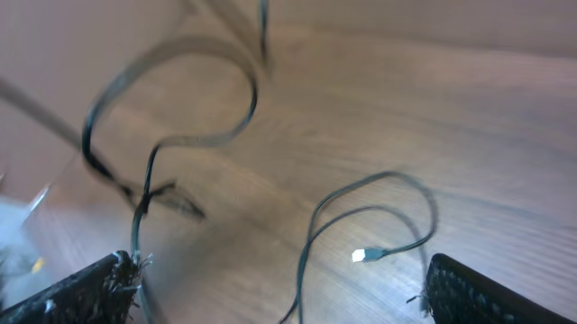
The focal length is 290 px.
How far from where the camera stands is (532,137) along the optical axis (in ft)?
1.340

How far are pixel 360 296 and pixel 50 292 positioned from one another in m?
0.405

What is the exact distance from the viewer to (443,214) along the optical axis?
0.408 m

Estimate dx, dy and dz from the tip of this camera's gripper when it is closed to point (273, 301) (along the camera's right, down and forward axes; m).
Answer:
(-0.018, 0.180, 0.350)

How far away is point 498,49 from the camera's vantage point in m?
0.487

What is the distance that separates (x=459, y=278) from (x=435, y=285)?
0.55 inches

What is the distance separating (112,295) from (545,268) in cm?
45.0

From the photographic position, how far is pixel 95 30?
2.577 ft

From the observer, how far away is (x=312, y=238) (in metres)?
0.465

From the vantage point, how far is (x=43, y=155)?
79.1 centimetres

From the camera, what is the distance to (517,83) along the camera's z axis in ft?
1.475

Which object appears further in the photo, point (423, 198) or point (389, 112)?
point (389, 112)

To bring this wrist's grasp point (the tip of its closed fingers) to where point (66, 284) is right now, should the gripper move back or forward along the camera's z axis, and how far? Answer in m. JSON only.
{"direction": "back", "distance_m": 0.026}

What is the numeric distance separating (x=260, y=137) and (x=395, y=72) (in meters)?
0.289

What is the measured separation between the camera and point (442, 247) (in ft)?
1.282

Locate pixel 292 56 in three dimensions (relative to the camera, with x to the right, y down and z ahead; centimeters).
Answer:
(1.6, -24.1, 67.4)

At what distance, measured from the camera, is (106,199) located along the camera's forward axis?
70.5cm

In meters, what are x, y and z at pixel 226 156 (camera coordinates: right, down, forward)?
(-0.124, -0.009, 0.615)

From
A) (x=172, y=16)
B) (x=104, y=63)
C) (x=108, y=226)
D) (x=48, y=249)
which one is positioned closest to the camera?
(x=108, y=226)

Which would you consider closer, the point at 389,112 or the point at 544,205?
the point at 544,205

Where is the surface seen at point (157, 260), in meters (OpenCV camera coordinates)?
(-0.249, 0.194, 0.564)

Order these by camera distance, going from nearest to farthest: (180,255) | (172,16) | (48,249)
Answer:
(180,255), (48,249), (172,16)

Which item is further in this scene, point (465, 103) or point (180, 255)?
point (180, 255)

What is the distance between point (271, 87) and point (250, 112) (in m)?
0.074

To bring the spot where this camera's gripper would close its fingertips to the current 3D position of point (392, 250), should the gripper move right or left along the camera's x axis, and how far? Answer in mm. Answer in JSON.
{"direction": "right", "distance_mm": 152}

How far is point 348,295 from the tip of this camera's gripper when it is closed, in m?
0.361

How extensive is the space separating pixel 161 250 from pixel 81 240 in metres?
0.256
